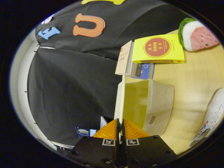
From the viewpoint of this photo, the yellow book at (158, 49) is 25 centimeters away.
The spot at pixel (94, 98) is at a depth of 92 centimeters.
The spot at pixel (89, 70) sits 87 centimeters from the camera.
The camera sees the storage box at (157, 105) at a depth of 16 centimeters.
